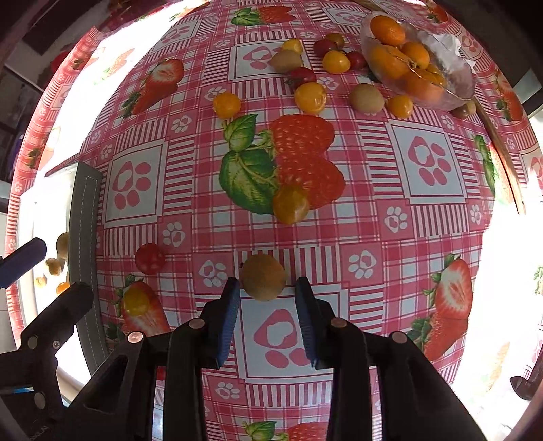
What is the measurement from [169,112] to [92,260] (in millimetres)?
153

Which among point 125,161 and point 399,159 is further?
point 125,161

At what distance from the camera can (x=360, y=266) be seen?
0.123 meters

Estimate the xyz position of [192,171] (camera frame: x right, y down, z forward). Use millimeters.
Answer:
(-55, -44, 143)

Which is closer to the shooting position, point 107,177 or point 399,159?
point 399,159

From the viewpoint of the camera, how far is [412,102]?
0.113 metres

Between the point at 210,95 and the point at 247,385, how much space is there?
236 millimetres

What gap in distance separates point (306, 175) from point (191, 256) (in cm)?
9.5

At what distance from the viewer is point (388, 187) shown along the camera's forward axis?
12.7cm

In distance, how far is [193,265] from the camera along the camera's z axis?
135 mm

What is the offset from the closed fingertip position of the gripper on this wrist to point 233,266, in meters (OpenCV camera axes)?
(-0.022, -0.014, 0.003)

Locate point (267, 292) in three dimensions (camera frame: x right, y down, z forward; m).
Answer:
(0.000, 0.036, 0.119)

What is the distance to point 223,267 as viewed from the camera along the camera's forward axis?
13.3cm

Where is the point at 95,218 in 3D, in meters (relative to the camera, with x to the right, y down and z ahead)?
(-0.160, -0.012, 0.148)

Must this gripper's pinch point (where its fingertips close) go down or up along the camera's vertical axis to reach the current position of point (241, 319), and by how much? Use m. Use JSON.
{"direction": "down", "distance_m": 0.021}

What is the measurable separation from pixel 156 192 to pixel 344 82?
184 mm

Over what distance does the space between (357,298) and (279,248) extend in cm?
6.1

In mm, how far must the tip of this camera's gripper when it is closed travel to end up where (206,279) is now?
42

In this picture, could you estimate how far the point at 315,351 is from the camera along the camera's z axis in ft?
0.208

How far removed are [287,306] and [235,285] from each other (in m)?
0.037

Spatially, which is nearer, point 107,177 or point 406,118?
point 406,118

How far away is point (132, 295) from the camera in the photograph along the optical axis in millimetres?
124

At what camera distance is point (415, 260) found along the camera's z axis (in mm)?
119

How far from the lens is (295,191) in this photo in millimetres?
115

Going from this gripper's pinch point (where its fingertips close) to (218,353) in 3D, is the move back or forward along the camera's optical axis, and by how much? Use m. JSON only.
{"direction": "back", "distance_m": 0.061}
